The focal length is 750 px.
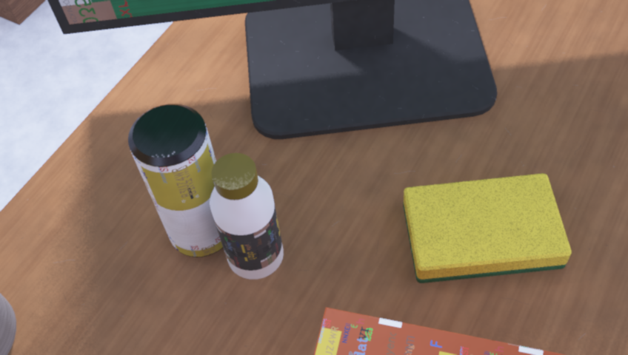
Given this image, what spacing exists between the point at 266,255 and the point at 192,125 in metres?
0.120

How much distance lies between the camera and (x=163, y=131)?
50.5 cm

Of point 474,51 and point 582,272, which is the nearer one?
point 582,272

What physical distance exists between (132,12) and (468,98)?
29.8 centimetres

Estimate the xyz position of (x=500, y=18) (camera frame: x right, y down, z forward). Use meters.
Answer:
(0.181, -0.155, 0.731)

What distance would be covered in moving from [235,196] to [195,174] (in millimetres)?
33

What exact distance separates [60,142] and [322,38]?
116.8cm

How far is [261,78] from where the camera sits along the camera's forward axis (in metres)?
0.692

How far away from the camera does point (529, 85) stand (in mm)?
681

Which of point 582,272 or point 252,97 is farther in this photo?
point 252,97

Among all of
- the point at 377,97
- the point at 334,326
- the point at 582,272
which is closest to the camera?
the point at 334,326

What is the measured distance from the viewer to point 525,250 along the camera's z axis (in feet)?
1.842

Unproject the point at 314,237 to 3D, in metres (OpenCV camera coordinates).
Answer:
(0.000, 0.049, 0.606)

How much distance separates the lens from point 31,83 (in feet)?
6.011

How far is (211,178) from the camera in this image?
533mm

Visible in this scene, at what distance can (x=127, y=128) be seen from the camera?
2.236 feet

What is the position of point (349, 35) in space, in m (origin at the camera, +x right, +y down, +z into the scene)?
(0.033, -0.131, 0.692)

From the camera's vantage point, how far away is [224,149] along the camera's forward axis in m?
0.662

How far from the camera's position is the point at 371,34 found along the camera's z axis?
2.276ft

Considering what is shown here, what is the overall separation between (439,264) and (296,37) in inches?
10.92

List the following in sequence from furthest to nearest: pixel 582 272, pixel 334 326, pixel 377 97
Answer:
pixel 377 97
pixel 582 272
pixel 334 326

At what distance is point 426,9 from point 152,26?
1316 mm
